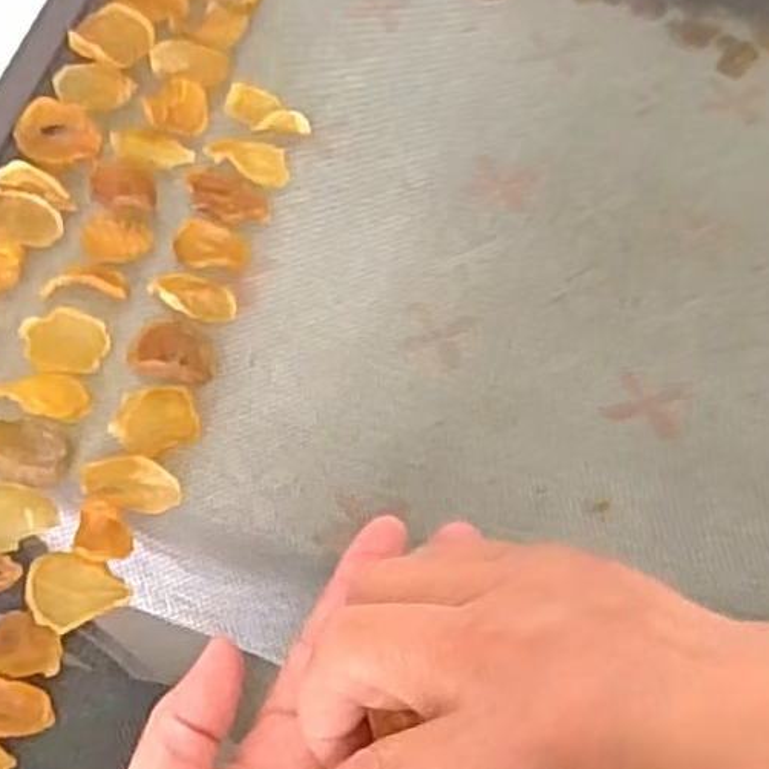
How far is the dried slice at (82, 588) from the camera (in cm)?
34.8
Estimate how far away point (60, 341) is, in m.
0.38
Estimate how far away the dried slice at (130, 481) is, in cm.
36.0
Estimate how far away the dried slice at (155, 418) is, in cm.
37.6
